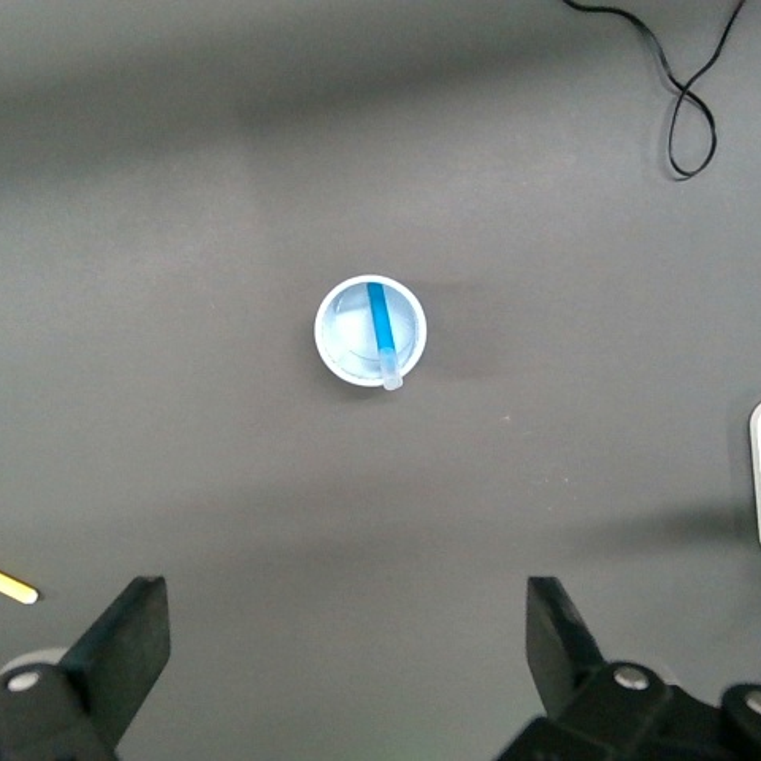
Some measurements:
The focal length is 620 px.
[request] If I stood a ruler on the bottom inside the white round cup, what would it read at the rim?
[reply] 8.7 centimeters
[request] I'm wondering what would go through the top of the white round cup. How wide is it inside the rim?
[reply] 8.2 centimeters
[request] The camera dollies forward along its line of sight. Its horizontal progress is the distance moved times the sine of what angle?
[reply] 11°
